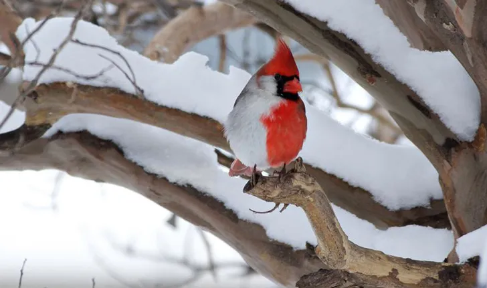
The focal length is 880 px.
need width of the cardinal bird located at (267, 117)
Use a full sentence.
The cardinal bird located at (267, 117) measures 80 millimetres across.
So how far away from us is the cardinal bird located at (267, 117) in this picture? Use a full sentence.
The distance from the camera to the cardinal bird located at (267, 117) is 931 millimetres.
